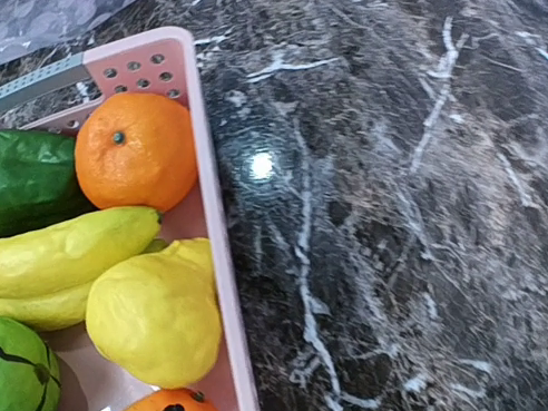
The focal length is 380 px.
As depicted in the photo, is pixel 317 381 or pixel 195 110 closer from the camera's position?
pixel 195 110

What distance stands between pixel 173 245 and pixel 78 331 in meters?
0.096

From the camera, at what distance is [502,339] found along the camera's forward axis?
198 mm

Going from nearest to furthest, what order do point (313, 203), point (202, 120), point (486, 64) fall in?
point (202, 120)
point (313, 203)
point (486, 64)

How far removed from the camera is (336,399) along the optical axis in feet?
0.640

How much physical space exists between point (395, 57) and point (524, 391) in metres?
0.255

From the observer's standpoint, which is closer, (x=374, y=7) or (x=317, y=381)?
(x=317, y=381)

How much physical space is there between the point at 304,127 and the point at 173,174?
0.104 metres

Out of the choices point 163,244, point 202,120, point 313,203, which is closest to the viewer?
point 202,120

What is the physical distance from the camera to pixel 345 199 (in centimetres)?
23.7

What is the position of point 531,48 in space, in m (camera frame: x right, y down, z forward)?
(0.235, -0.147, 0.275)

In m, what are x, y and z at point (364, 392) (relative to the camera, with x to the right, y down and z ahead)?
(0.053, 0.106, 0.195)

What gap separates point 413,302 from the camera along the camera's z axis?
211 mm

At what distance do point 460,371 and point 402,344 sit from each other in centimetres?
4.2

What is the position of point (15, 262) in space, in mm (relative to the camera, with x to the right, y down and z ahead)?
(-134, 28, 165)

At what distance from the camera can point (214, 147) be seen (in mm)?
256

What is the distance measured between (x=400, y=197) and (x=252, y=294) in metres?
0.111

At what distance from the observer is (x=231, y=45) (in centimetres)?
28.9

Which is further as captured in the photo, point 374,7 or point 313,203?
point 374,7

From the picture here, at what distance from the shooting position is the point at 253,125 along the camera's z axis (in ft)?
0.854

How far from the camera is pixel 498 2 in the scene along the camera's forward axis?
29.7cm

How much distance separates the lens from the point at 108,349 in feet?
0.484

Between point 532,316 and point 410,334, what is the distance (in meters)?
0.088
